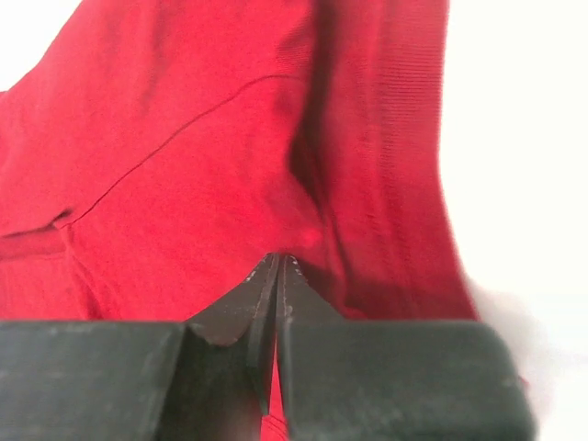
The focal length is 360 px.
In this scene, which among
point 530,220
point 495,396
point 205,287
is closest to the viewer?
point 495,396

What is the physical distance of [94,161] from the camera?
210 millimetres

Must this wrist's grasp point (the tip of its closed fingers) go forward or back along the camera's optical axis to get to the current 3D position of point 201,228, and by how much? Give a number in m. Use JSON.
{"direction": "forward", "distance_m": 0.028}

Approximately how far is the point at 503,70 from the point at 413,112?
26 millimetres

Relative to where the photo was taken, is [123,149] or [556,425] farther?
[123,149]

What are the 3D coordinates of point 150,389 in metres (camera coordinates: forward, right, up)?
(0.033, -0.013, -0.015)

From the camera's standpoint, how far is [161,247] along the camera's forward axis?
199mm

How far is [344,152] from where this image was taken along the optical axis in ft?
0.422

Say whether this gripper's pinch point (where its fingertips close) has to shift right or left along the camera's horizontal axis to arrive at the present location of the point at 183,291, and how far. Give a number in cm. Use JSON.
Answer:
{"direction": "left", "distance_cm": 5.6}

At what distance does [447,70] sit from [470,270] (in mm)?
63

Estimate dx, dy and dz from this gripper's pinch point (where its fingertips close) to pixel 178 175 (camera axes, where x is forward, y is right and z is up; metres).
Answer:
(0.028, -0.051, 0.042)

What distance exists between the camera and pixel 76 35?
0.188 metres

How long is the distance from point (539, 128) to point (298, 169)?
7.8 centimetres

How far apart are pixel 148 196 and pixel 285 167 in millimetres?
94

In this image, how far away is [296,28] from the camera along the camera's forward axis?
12.7 cm

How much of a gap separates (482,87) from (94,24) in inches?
7.18

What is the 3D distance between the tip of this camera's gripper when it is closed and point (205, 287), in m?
0.061

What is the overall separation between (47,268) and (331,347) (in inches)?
12.89

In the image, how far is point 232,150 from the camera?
153mm

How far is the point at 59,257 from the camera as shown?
276mm

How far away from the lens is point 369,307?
140 mm

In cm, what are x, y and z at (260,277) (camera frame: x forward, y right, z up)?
(11.8, -1.1, -1.7)

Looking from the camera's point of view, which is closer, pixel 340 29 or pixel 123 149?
pixel 340 29

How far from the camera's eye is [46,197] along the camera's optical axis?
0.247 m

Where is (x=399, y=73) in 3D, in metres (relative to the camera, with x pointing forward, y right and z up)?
(0.112, 0.033, 0.048)

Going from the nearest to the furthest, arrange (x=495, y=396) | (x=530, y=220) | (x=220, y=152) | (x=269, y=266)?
(x=495, y=396) → (x=530, y=220) → (x=269, y=266) → (x=220, y=152)

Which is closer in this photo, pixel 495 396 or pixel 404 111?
pixel 495 396
